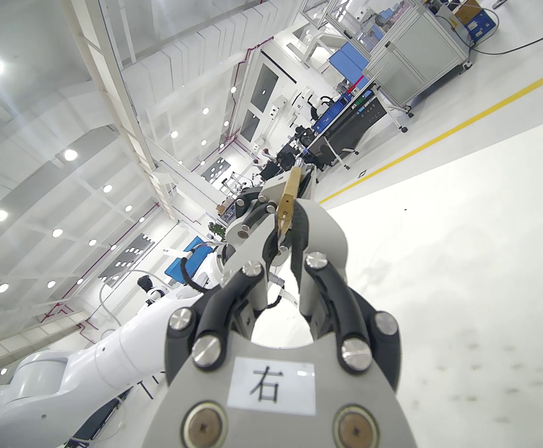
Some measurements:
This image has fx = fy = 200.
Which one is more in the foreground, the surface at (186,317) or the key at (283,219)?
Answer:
The surface at (186,317) is closest.
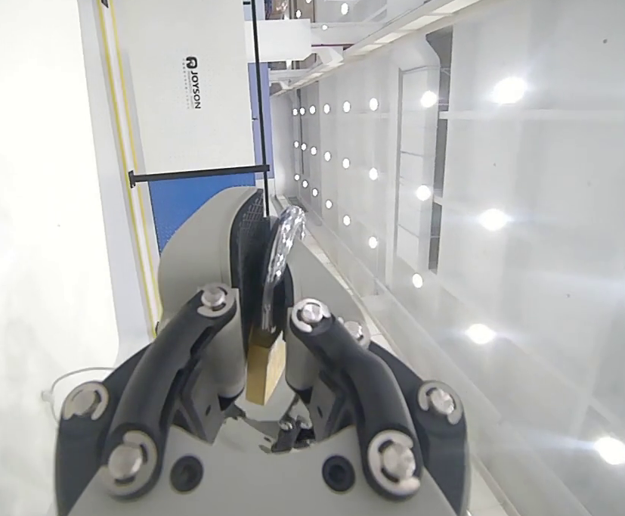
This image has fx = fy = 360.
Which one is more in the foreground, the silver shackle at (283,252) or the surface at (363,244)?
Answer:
The silver shackle at (283,252) is closest.
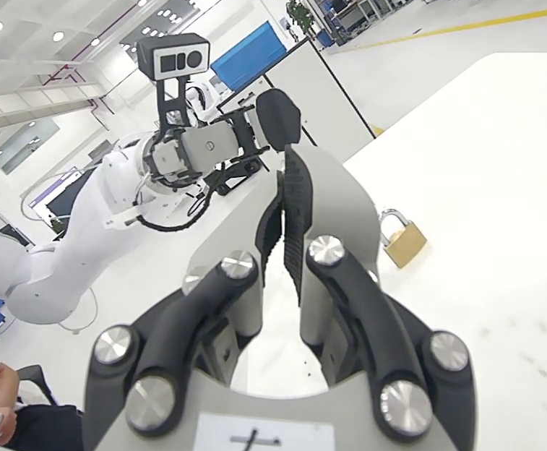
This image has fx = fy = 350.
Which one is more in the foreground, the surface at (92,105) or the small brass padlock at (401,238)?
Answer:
The small brass padlock at (401,238) is closest.
